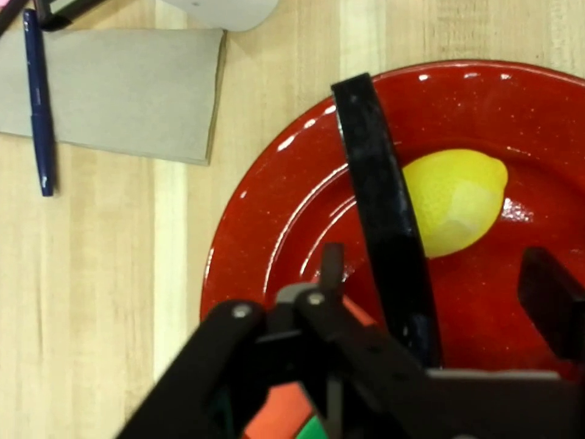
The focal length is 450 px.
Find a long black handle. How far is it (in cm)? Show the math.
Position in the image: (384, 207)
Edge pixels: (362, 229), (415, 217)
Size in the image = sqrt((415 - 362)^2 + (229 - 217)^2) = 54 px
Physical size: about 1.9 cm
Distance from the camera = focal length * physical size / size in the image = 450 * 1.9 / 54 = 15.8 cm
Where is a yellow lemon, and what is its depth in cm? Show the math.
Position in the image: (461, 201)
Edge pixels: (448, 149), (474, 243)
Size in the image = sqrt((474 - 448)^2 + (243 - 149)^2) = 98 px
Physical size: about 4.3 cm
Distance from the camera = focal length * physical size / size in the image = 450 * 4.3 / 98 = 19.7 cm
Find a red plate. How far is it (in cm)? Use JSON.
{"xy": [580, 122], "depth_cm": 18.6}
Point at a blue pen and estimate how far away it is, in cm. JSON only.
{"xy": [38, 103], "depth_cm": 32.4}
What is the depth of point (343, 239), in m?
0.235
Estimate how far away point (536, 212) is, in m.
0.206
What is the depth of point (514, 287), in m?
0.211
